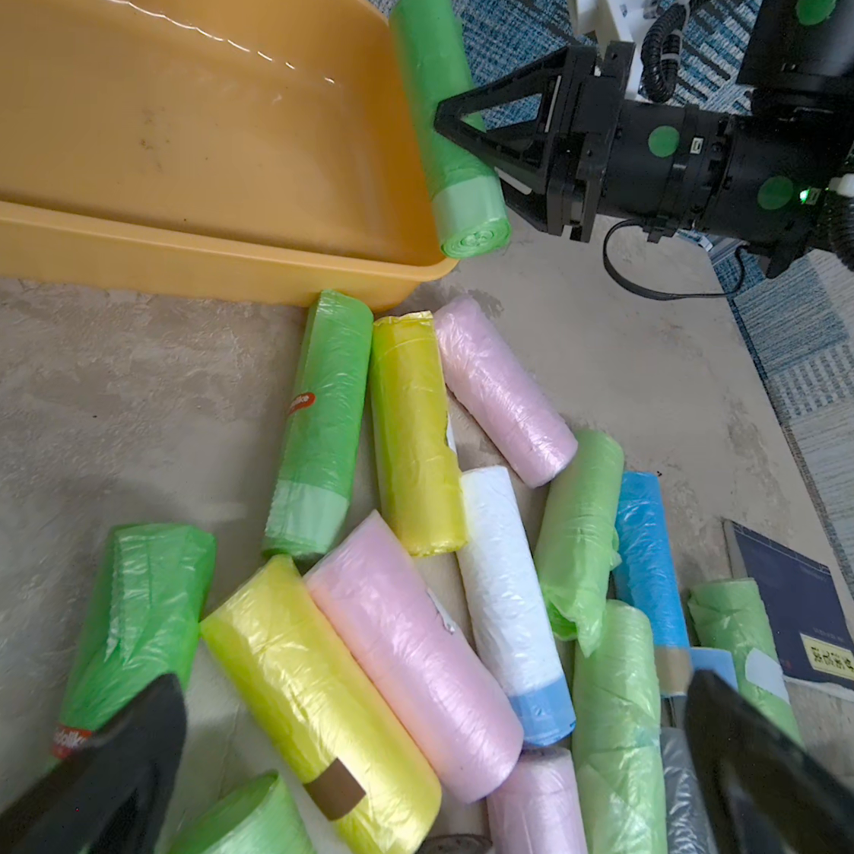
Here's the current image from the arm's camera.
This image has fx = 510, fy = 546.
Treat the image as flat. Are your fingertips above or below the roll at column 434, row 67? below
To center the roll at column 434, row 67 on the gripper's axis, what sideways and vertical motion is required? left 0.1 inches, then up 4.6 inches
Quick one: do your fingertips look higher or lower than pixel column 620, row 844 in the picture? higher
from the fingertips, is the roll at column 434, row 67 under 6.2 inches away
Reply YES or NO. NO
